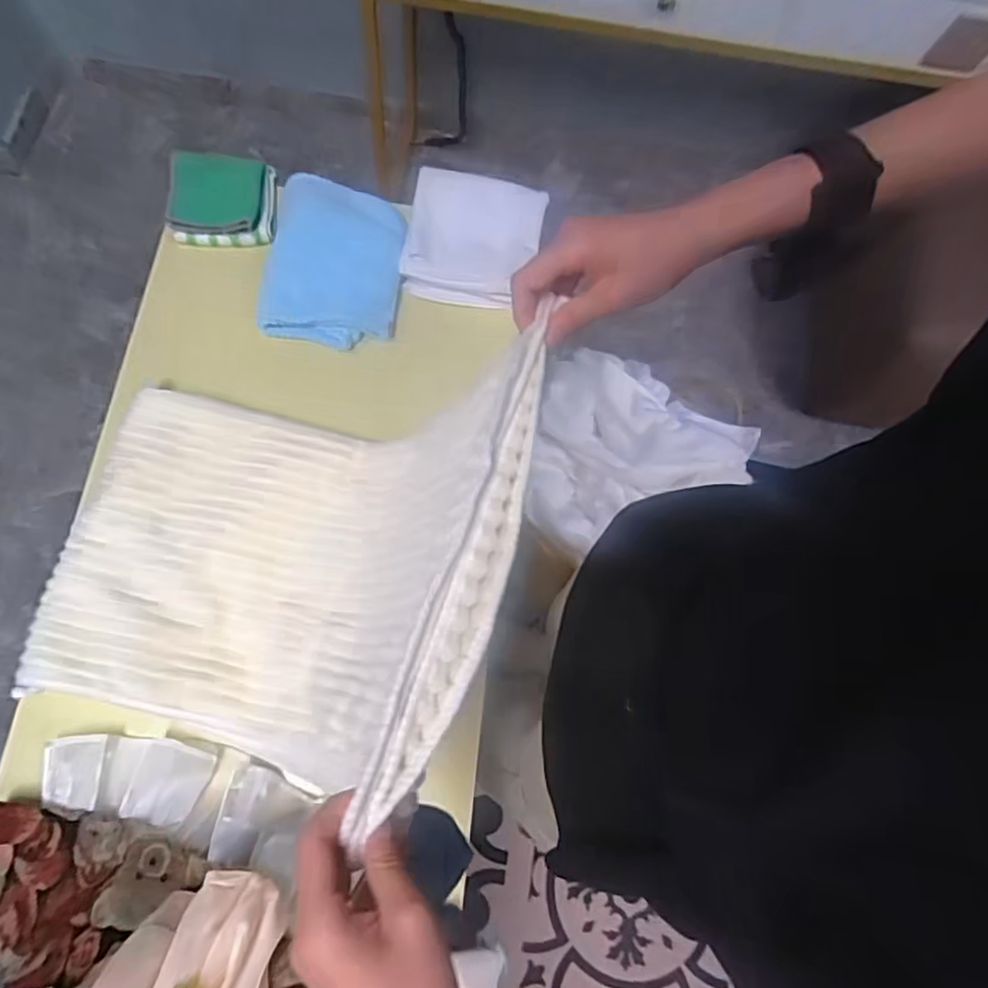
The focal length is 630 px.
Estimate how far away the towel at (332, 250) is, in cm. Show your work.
Endpoints: (352, 189), (319, 344)
Real size ~ 20.9 cm
Size in the image = sqrt((352 - 319)**2 + (344 - 189)**2) = 158 px
Depth = focal length * real size / size in the image = 630 * 20.9 / 158 = 83.3 cm
